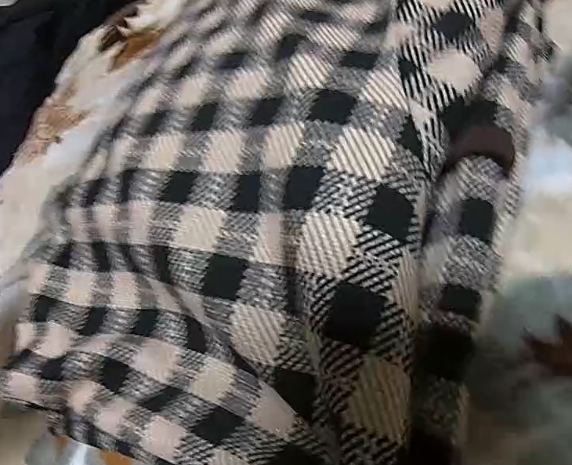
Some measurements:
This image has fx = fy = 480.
- The spot at pixel (127, 12) is how far from the camera? (Unit: cm)
- 56.1 cm
- Depth reading at the spot at pixel (559, 144)? (Unit: cm)
- 16.5 cm
- Estimate how far from the lens the spot at pixel (179, 333) is. (Unit: cm)
- 16.0 cm
- How far does the spot at pixel (112, 49) lie from the point of view of this shot? (Unit: cm)
- 56.1 cm
- Of the spot at pixel (92, 56) and the spot at pixel (169, 361), which has the smaller depth?
- the spot at pixel (169, 361)
- Is distance camera to the spot at pixel (1, 430) smaller than 38 cm?
- yes
- What is the direct line distance between the spot at pixel (1, 430) and the spot at pixel (559, 144)? (Unit: cm)
- 32.5 cm
